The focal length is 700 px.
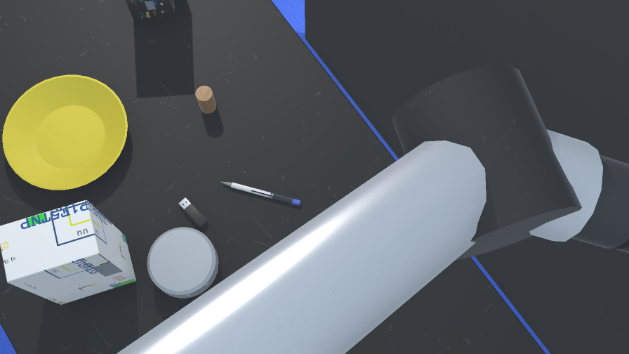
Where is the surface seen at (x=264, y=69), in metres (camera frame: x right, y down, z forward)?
(-0.071, -0.151, 0.981)

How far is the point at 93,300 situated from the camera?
878 millimetres

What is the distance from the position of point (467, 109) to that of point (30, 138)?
684 millimetres

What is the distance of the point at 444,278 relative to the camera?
2.918ft

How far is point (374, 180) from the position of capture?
437 millimetres

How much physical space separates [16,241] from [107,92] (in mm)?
281

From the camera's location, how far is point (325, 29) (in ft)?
5.752

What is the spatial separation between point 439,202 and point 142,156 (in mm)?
604

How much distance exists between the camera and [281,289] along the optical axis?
36.6 centimetres

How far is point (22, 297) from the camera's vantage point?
878mm

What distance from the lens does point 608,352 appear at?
1.386m

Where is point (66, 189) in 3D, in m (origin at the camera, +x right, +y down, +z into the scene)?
(-0.319, 0.016, 0.897)

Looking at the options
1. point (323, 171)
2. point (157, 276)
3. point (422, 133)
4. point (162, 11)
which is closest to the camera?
point (422, 133)

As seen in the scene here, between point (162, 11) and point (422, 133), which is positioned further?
point (162, 11)

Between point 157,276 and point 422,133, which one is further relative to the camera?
point 157,276

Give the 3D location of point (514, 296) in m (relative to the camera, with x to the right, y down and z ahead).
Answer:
(0.479, 0.287, 1.672)

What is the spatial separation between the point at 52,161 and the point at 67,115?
0.067 meters

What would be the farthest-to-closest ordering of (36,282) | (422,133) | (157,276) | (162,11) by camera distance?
(162,11) > (157,276) > (36,282) > (422,133)

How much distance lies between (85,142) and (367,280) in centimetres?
65.8

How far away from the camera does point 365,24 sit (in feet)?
4.946

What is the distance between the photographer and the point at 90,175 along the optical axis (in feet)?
2.986

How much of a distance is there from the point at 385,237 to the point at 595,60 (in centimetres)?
62.8
